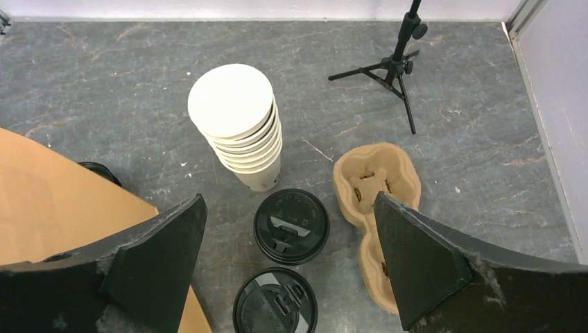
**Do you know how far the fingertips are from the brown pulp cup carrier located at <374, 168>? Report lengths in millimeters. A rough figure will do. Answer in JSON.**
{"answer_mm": 314}

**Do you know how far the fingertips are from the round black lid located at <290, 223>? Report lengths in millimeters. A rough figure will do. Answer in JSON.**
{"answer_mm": 203}

